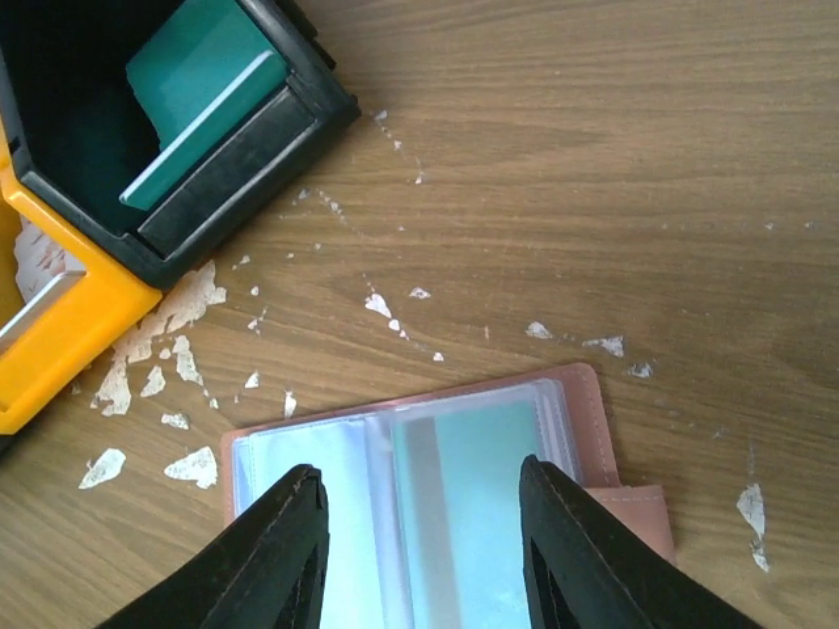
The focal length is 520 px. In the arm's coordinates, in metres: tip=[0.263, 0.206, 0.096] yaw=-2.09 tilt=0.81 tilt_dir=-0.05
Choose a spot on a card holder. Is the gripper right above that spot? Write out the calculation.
Card holder: at (584, 408)
Where the gripper would land: (522, 473)
Gap right in the picture: about 0.019 m
Gap up in the picture: about 0.020 m
Picture right, in the arm's axes = (cos(yaw), sin(yaw)) = (cos(-2.09), sin(-2.09)) = (-0.496, -0.868)
Picture up, in the arm's axes = (-sin(yaw), cos(yaw)) = (0.868, -0.496)
Move = gap right * picture right + gap up * picture up = 0.019 * (-0.496, -0.868) + 0.020 * (0.868, -0.496) = (0.008, -0.026) m
Goal = tip + move = (0.263, 0.206) + (0.008, -0.026) = (0.271, 0.180) m
Distance to move = sqrt(0.008^2 + (-0.026)^2) = 0.027 m
Lined up (within 0.02 m)? 0.027 >= 0.02, so no
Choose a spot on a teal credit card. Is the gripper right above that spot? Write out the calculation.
Teal credit card: at (479, 478)
Where the gripper would land: (522, 473)
Gap right in the picture: about -0.014 m
Gap up in the picture: about -0.002 m
Picture right, in the arm's axes = (cos(yaw), sin(yaw)) = (cos(-2.09), sin(-2.09)) = (-0.496, -0.868)
Picture up, in the arm's axes = (-sin(yaw), cos(yaw)) = (0.868, -0.496)
Move = gap right * picture right + gap up * picture up = -0.014 * (-0.496, -0.868) + (-0.002) * (0.868, -0.496) = (0.005, 0.013) m
Goal = tip + move = (0.263, 0.206) + (0.005, 0.013) = (0.268, 0.219) m
Distance to move = sqrt(0.005^2 + 0.013^2) = 0.014 m
Lined up (within 0.02 m)? 0.014 < 0.02, so yes
